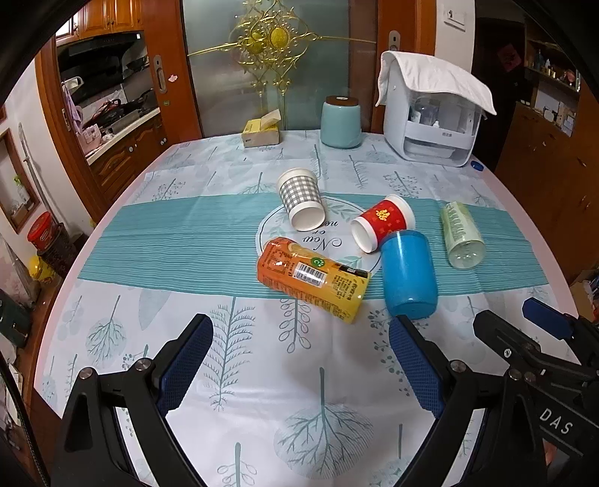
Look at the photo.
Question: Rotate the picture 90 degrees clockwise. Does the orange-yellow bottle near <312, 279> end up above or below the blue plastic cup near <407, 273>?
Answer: above

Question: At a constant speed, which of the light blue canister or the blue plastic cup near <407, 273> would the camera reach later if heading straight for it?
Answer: the light blue canister

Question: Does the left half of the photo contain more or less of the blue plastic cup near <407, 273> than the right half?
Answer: less

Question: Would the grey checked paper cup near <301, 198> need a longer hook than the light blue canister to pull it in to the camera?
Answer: no

